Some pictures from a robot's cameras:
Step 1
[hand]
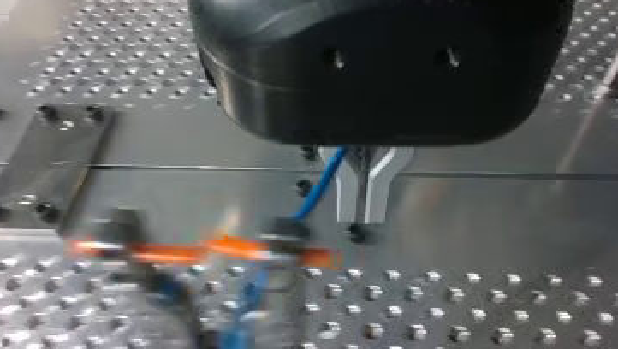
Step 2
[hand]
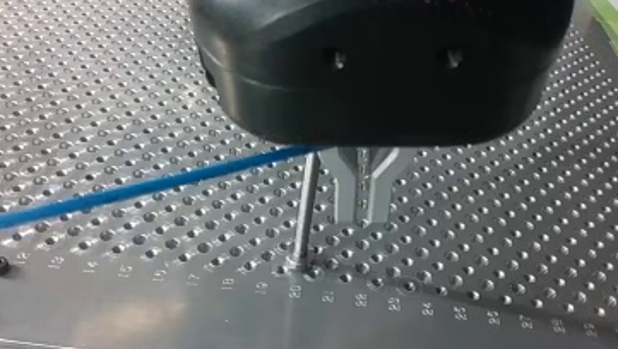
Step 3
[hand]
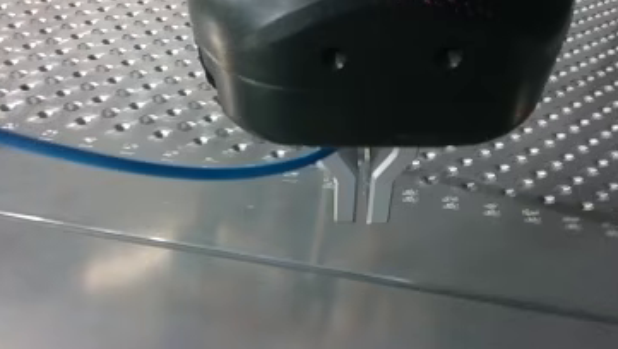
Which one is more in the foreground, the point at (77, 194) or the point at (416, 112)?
the point at (416, 112)

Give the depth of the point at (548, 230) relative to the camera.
about 24.7 centimetres

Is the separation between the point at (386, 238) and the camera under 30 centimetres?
yes

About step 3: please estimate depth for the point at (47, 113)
about 27.3 centimetres

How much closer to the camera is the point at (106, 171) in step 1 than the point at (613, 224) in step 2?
6.8 centimetres

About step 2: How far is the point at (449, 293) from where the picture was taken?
about 31.8 centimetres

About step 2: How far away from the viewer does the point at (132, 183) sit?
about 36.3 centimetres

